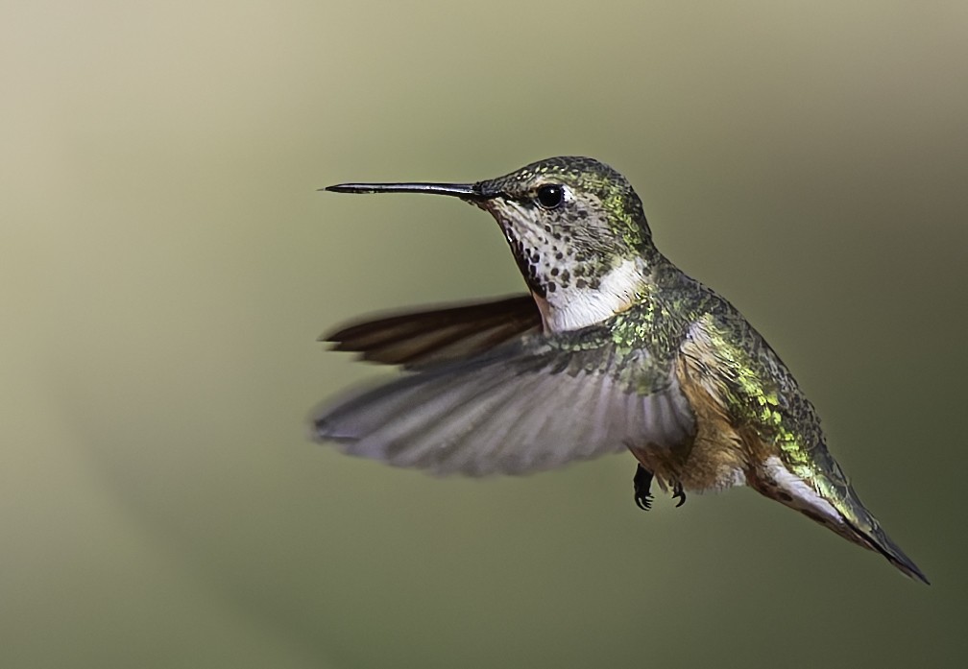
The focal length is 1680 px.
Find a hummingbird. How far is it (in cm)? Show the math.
Pixel: (593, 365)
Opposite edges: (332, 191), (923, 573)
Span in pixels = sqrt((923 - 332)^2 + (573 - 191)^2) = 704 px
Actual span ≈ 7.6 cm
Distance = focal length * actual span / span in pixels = 1680 * 7.6 / 704 = 18.1 cm
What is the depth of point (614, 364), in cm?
17.8
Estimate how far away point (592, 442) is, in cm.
16.7
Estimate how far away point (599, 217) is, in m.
0.181
